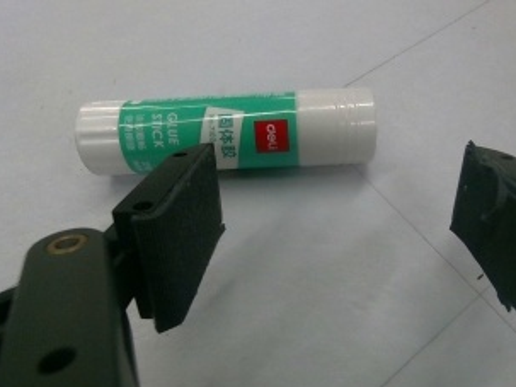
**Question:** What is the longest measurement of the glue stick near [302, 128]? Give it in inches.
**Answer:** 3.8 in.

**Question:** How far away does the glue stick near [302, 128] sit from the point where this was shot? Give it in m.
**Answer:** 0.121 m.

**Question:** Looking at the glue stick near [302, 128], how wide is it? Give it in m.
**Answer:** 0.023 m.

